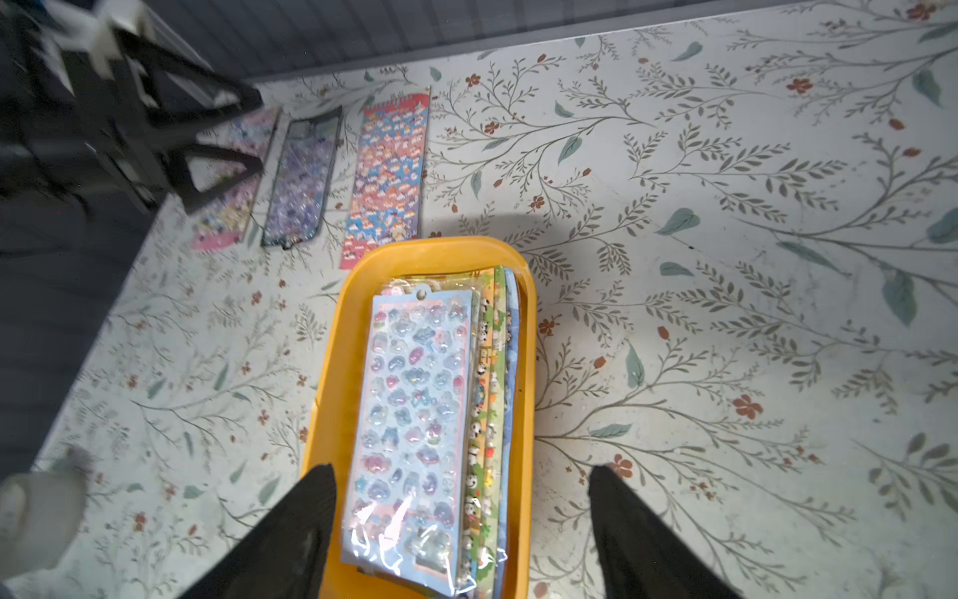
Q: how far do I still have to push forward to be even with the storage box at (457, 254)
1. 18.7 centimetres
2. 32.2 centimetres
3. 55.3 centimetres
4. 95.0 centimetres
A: 1
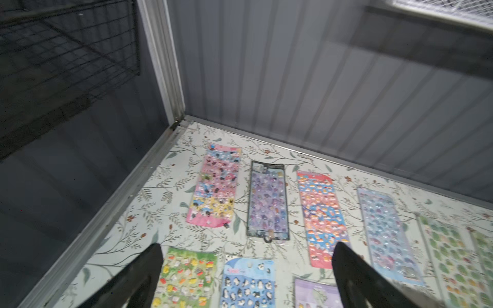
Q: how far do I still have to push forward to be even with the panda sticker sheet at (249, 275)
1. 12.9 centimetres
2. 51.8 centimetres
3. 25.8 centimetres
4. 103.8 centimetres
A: 1
